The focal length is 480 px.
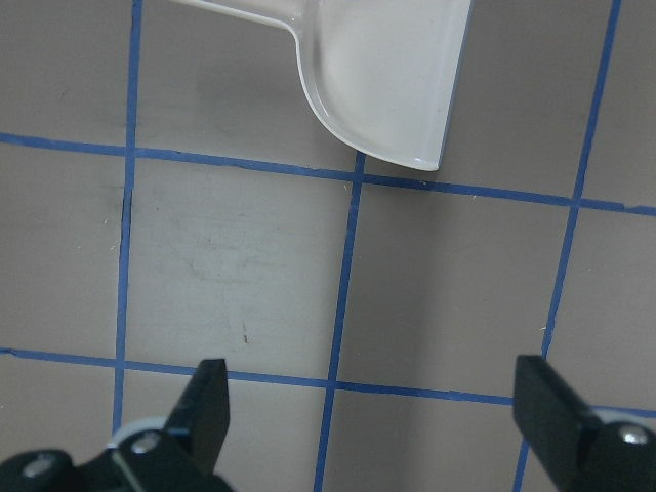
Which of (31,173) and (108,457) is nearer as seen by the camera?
(108,457)

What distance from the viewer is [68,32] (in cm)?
47.7

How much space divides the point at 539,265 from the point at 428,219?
13.6 cm

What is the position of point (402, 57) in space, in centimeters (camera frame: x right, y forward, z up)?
(6.7, 48.6, 18.9)

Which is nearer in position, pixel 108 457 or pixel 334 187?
pixel 108 457

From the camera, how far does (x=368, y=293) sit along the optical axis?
1.750 ft

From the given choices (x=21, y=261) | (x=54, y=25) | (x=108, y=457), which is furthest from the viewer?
(x=21, y=261)

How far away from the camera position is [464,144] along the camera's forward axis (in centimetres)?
50.7

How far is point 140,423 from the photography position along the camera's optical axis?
555mm

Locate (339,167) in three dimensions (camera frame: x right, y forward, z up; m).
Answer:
(0.004, 0.508, 0.082)

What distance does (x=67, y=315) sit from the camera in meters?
0.528

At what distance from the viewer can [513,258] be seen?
53.1cm

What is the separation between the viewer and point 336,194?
513 mm

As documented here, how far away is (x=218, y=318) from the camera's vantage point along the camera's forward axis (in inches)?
21.02

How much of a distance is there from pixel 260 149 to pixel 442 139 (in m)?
0.190

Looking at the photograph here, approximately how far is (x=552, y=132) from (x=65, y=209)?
0.524 metres

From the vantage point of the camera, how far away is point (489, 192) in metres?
0.517

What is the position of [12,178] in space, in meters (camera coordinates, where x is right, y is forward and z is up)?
(-0.339, 0.501, 0.069)

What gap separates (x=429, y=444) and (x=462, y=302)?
0.177 m

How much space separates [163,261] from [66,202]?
0.118 meters

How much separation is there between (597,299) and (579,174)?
14.4 centimetres

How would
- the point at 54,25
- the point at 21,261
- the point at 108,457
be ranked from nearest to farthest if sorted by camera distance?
the point at 108,457 → the point at 54,25 → the point at 21,261
